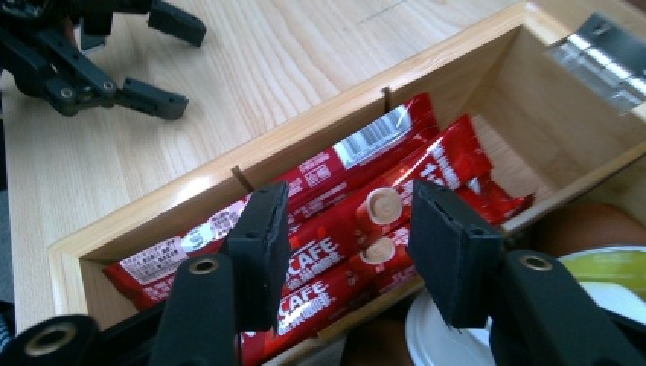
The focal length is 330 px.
**Is it the case that the spot at <171, 34> is closer to the camera than the spot at <596, 98>?**
No

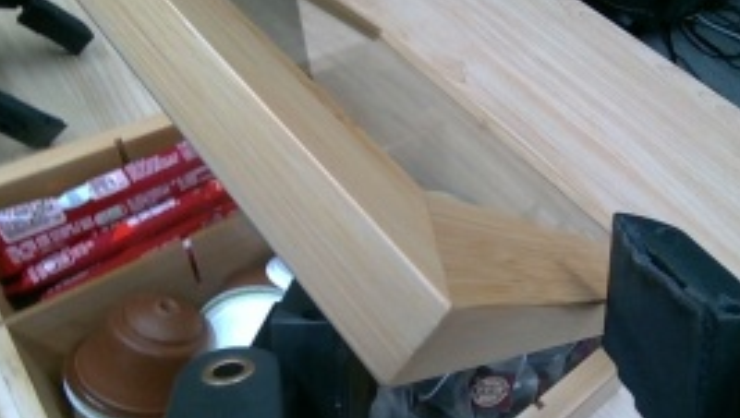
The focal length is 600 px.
**Is it the case that the spot at <134, 244> is closer to the camera than the spot at <164, 377>?**
No

